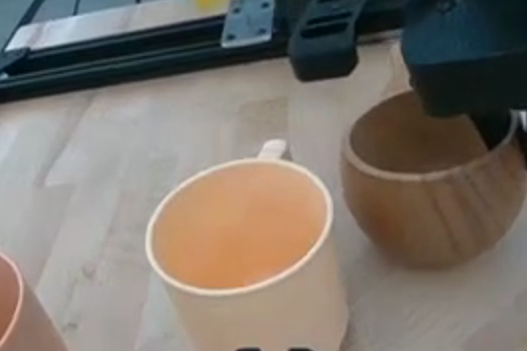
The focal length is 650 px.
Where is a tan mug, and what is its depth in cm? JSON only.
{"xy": [432, 184], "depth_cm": 30.4}
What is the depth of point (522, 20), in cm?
22.1
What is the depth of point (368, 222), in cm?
34.6
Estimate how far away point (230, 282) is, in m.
0.347
